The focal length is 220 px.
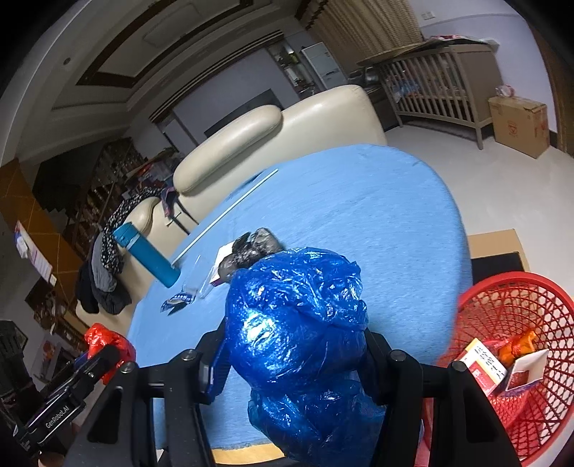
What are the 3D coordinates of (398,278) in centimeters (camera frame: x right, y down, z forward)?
(11.8, 2.8, 22.1)

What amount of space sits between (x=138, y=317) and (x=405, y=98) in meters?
2.686

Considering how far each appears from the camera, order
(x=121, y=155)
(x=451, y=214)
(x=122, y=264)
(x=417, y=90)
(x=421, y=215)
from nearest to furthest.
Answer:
(x=451, y=214) → (x=421, y=215) → (x=122, y=264) → (x=417, y=90) → (x=121, y=155)

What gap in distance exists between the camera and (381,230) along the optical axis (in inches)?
11.26

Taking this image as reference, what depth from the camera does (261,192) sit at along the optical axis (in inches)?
26.93

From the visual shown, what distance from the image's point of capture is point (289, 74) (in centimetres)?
353.1

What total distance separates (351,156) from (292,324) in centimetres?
54.7

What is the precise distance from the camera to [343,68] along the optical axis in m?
3.050

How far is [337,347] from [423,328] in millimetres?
138

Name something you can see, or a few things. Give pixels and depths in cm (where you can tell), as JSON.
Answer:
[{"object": "round blue table", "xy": [377, 216], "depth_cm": 31.1}, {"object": "crumpled blue plastic bag", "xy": [298, 345], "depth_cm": 7.7}, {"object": "red-and-white box", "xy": [483, 366]}, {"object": "white rod", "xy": [226, 212], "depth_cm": 73.2}, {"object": "red mesh basket", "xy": [538, 316]}, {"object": "orange wrapper", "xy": [517, 347]}]

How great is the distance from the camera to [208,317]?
0.358 metres

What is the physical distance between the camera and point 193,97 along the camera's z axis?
3.424 m

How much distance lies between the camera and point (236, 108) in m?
3.756

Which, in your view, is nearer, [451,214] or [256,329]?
[256,329]

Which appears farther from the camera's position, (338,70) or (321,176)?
(338,70)

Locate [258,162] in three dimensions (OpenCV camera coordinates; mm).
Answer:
(-126, -355, 810)

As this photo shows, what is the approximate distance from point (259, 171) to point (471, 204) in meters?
1.131

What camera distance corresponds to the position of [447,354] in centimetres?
14.7
